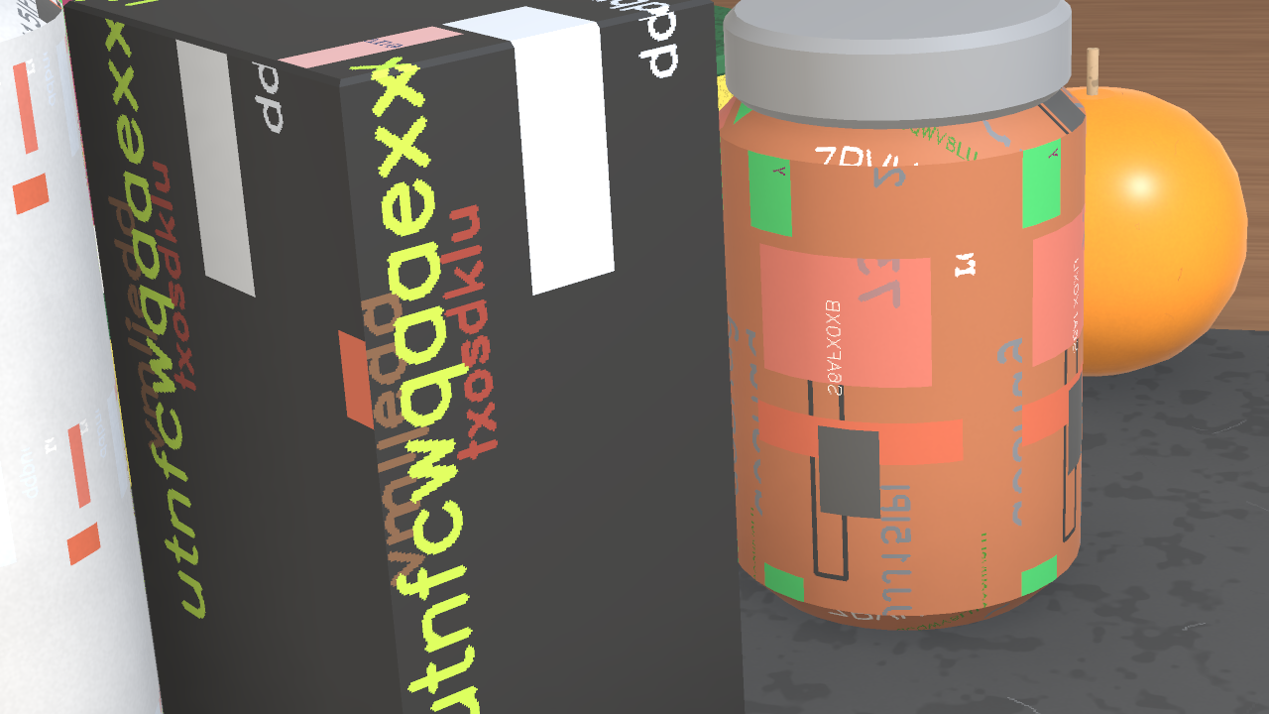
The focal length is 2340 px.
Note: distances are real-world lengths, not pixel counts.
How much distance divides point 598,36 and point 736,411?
0.115m

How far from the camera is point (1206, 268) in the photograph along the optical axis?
0.500 m

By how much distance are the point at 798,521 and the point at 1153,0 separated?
0.542 m

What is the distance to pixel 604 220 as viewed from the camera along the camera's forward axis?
0.330m

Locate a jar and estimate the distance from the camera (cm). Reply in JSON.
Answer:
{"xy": [904, 303], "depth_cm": 39.0}

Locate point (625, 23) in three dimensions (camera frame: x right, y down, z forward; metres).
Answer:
(-0.001, -0.046, 0.324)

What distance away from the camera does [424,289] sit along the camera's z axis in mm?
313

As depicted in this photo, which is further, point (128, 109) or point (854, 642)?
point (854, 642)

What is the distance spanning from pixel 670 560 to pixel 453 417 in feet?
0.164

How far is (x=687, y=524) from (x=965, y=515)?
0.070 meters

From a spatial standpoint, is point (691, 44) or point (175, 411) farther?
point (175, 411)

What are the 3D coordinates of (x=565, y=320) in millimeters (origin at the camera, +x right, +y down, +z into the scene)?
(-10, -5, 330)

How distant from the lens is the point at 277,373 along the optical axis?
33.2cm

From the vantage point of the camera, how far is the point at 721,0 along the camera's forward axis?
94.3 cm

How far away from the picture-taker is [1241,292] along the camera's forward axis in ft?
1.915

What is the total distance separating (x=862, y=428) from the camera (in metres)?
0.400

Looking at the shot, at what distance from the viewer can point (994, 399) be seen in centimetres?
39.9

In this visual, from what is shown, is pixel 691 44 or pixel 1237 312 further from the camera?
pixel 1237 312
